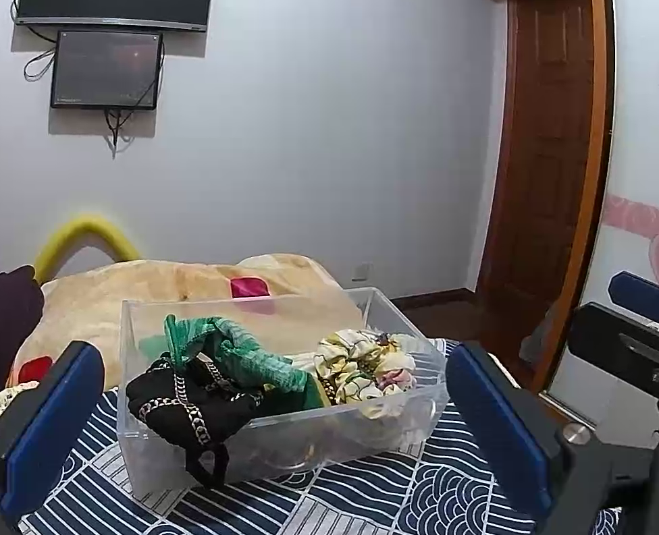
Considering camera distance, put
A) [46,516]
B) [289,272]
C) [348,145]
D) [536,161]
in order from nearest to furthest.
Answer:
[46,516], [289,272], [348,145], [536,161]

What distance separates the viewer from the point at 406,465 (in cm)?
31.5

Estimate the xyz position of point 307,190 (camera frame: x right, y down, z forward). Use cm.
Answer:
(-9.5, -33.9, 181.0)

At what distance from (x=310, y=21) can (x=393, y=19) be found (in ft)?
1.519

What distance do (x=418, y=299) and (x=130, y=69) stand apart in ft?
6.328

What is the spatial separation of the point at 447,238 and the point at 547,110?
94.9 cm

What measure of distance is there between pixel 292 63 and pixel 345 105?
316mm

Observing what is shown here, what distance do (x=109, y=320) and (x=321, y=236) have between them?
1.351 meters

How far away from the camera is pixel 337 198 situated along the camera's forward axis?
1.901 meters

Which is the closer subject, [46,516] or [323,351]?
[46,516]

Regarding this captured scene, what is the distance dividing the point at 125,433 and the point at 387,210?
1.950 metres

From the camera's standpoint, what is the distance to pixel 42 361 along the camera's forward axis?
0.544 meters

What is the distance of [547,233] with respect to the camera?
2019mm

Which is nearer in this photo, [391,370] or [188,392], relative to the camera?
[188,392]

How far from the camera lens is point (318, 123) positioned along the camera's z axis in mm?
1726

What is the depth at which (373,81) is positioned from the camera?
1791mm

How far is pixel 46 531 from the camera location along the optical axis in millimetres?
191

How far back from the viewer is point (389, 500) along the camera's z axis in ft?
0.927

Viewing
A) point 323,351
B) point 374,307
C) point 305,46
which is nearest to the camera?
point 323,351

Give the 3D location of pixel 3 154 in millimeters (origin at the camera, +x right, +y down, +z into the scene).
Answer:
(-1175, -389, 1125)

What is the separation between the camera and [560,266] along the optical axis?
1952mm

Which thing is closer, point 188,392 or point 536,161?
point 188,392

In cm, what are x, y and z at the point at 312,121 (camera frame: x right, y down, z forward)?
(-6.3, -62.8, 170.9)
